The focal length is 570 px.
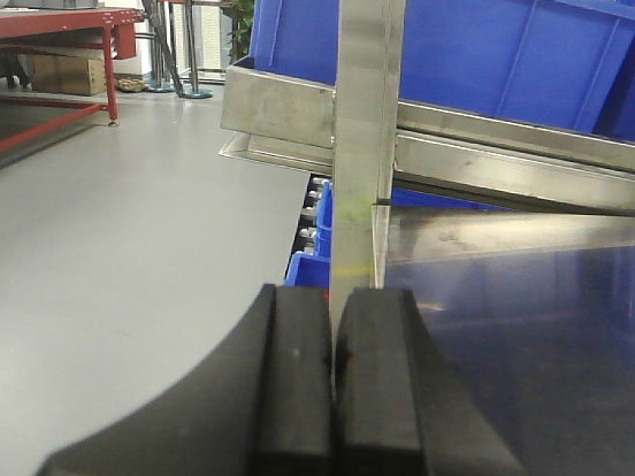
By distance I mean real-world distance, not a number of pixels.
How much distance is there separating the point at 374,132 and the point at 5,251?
1953 millimetres

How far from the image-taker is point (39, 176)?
260.6cm

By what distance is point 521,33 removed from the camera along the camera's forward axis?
66.3 centimetres

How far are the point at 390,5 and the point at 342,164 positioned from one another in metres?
0.163

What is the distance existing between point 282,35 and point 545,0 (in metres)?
0.308

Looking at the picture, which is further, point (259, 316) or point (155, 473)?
point (259, 316)

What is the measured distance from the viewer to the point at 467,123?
0.616 meters

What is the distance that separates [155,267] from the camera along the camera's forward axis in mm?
2056

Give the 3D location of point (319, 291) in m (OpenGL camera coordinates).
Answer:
(0.000, -0.011, -0.113)

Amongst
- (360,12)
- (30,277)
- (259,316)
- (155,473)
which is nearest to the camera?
(155,473)

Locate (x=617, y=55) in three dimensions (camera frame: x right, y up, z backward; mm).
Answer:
(356, 217, -667)

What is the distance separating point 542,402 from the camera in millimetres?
316

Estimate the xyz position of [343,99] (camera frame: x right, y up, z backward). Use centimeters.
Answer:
(2.6, 14.0, -56.4)

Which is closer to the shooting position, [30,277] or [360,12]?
[360,12]

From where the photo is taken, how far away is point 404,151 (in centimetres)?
59.4

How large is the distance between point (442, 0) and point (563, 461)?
535mm

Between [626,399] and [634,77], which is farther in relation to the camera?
[634,77]

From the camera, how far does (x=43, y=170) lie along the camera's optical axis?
2672mm

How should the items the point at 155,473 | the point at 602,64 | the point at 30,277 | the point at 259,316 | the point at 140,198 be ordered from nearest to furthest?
the point at 155,473, the point at 259,316, the point at 602,64, the point at 30,277, the point at 140,198

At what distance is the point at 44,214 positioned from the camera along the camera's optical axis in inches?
91.65

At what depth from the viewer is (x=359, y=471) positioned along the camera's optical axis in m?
0.077

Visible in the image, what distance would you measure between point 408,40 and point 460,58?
67mm
